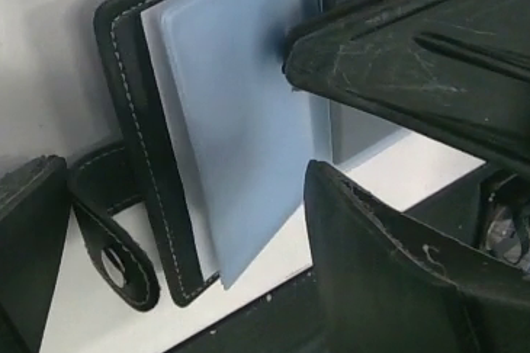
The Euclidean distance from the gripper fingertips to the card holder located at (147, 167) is 0.9 centimeters.
